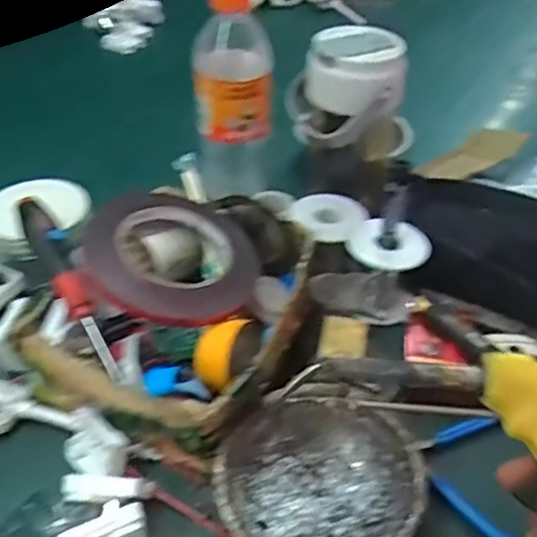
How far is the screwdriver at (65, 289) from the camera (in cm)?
45.7
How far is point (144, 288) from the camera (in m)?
0.47
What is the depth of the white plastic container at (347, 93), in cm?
55.5
